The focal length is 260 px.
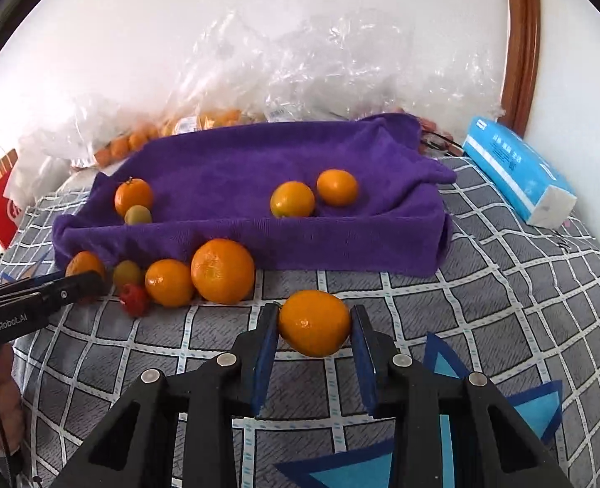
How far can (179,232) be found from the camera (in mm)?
158

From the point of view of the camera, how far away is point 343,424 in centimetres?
9.9

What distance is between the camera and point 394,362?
0.07 m

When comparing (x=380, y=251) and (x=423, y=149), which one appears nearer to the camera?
(x=380, y=251)

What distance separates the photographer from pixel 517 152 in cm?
18.7

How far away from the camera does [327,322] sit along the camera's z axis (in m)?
0.10

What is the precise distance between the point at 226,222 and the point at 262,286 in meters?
0.05

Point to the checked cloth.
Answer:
(517,296)

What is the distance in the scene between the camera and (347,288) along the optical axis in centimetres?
15.9

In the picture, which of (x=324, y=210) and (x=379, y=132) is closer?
(x=324, y=210)

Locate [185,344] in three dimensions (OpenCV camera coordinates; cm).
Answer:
(-6.9, 5.9, 13.4)

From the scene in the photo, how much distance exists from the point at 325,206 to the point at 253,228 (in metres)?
0.07

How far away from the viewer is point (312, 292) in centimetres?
11.7

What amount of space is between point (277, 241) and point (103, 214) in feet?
0.67

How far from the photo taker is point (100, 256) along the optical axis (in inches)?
6.83

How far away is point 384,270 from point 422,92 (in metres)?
0.36

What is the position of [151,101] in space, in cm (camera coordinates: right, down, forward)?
(-31.5, -29.7, 40.9)

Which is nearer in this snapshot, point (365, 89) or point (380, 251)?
point (380, 251)
